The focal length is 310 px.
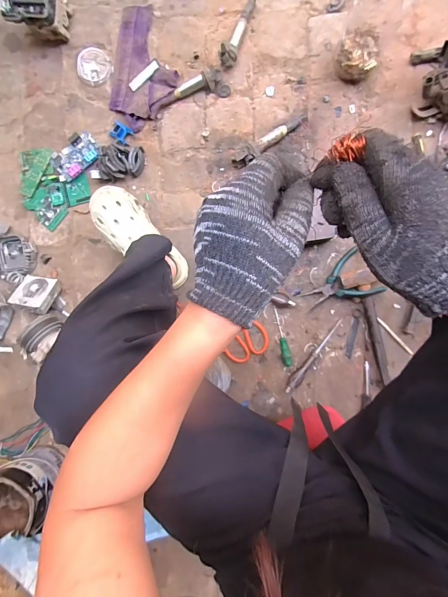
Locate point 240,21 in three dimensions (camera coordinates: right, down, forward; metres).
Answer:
(0.037, -0.623, 0.701)

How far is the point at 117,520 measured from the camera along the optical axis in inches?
9.66

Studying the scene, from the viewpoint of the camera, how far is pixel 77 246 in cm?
79.6

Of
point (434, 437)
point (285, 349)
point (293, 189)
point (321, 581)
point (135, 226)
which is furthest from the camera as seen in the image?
point (285, 349)

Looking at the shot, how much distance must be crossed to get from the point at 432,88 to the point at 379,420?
662mm

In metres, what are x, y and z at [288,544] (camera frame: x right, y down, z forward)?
(0.075, 0.285, 0.360)

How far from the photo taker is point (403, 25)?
0.658 meters

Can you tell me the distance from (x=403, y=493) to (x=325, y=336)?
0.389 meters

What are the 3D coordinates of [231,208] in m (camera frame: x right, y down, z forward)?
(0.005, -0.060, 0.207)

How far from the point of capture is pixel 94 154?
74.7 cm

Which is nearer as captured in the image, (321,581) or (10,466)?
(321,581)

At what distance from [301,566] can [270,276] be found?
33.6cm

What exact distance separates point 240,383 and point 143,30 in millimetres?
864

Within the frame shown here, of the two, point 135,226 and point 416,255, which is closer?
point 416,255

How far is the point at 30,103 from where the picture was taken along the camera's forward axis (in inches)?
30.49

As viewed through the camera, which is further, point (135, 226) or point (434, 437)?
point (135, 226)

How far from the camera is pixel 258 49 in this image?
2.334 feet

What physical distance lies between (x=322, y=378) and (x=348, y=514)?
1.299ft

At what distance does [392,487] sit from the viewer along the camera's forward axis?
0.401 meters

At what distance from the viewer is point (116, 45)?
73.7 centimetres

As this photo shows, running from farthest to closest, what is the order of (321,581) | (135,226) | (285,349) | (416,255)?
(285,349), (135,226), (321,581), (416,255)

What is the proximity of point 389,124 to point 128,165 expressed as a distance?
60.2 cm

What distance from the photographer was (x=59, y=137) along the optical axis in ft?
2.534
